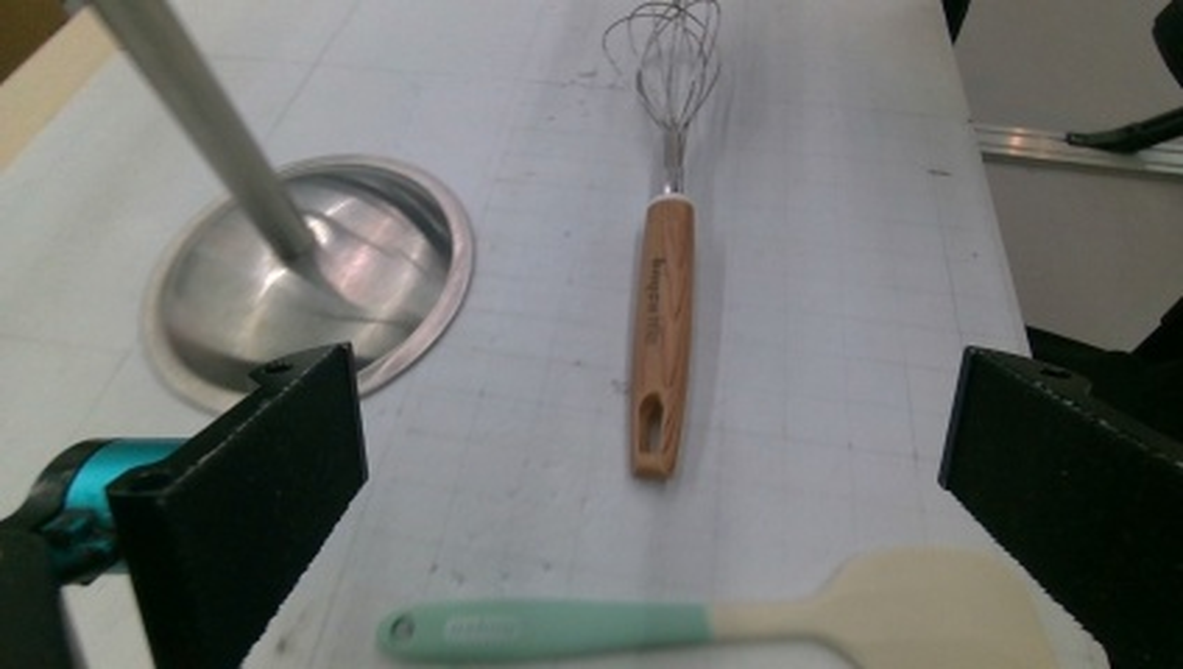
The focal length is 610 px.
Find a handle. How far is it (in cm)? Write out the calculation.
Position in the image: (662, 316)
Opposite edges: (633, 335), (689, 338)
Apparent size = √((689 - 633)² + (338 - 335)²) = 56 px
Actual size ≈ 2.1 cm
Distance from the camera = focal length · actual size / apparent size = 610 · 2.1 / 56 = 22.9 cm
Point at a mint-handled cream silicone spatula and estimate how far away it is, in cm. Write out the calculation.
Position in the image: (922, 606)
Opposite edges: (411, 609), (1033, 609)
Apparent size = 1033 - 411 = 622 px
Actual size ≈ 20.3 cm
Distance from the camera = focal length · actual size / apparent size = 610 · 20.3 / 622 = 19.9 cm
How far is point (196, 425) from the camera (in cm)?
23.9
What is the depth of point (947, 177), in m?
0.30
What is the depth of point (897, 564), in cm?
20.4
